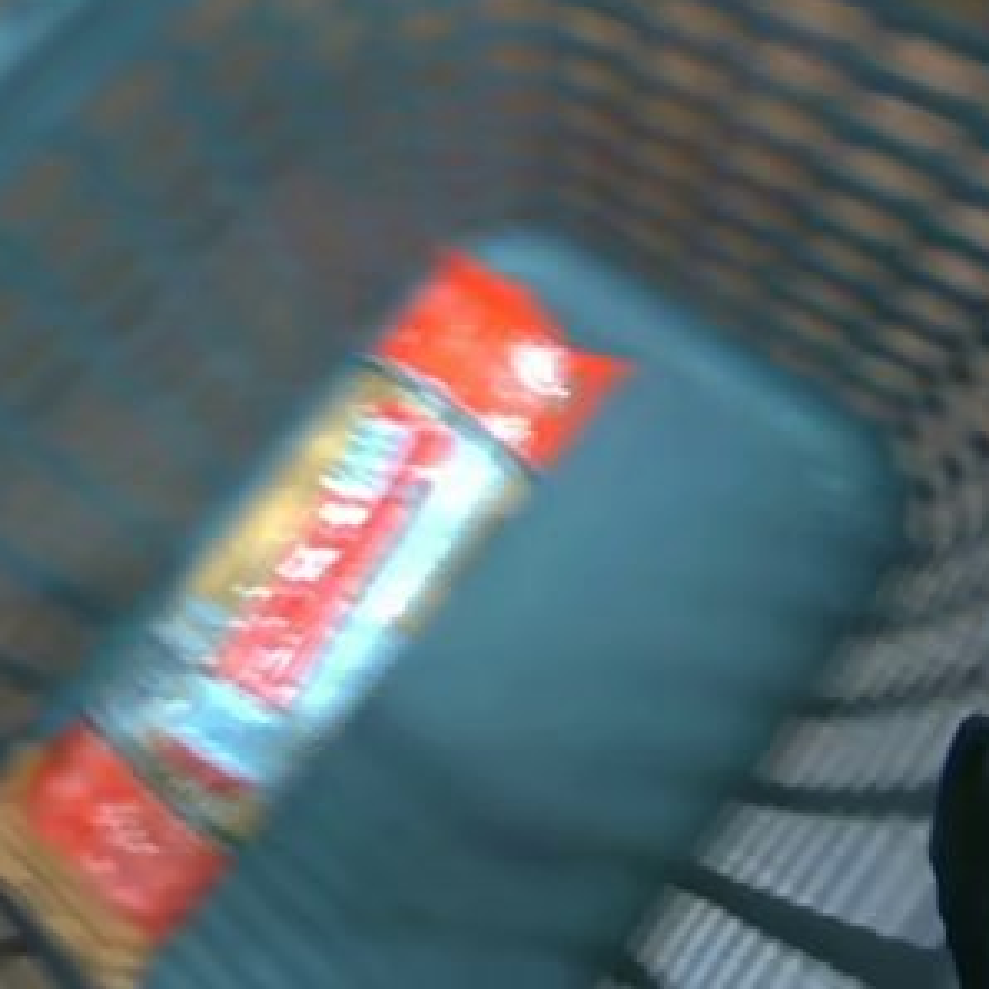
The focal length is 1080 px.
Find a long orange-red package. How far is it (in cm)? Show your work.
Location: (121, 811)
Edges: (34, 912), (549, 318)
Apparent size = sqrt((549 - 34)^2 + (912 - 318)^2) = 786 px
True size: about 31.4 cm
Distance = focal length * true size / apparent size = 1080 * 31.4 / 786 = 43.1 cm
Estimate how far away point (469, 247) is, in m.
0.483
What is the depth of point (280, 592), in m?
0.433
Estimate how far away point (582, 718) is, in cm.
41.2
